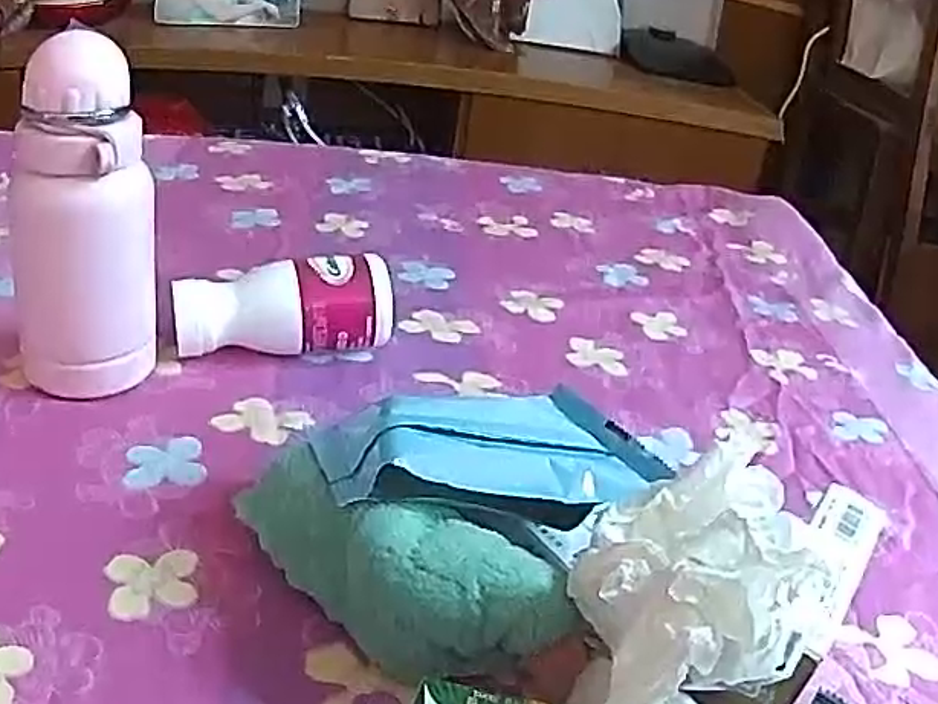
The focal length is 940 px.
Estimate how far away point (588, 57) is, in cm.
154.8
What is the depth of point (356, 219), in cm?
65.5
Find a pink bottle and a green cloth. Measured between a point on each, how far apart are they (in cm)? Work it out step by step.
Pink bottle: at (84, 191), depth ≈ 37.9 cm
Green cloth: at (431, 591), depth ≈ 28.3 cm
Difference across the image ≈ 20.5 cm
Depth difference = 37.9 - 28.3 = 9.6 cm
Total distance = sqrt(difference across the image^2 + depth difference^2) = sqrt(20.5^2 + 9.6^2) = 22.6 cm
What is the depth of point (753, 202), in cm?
76.9
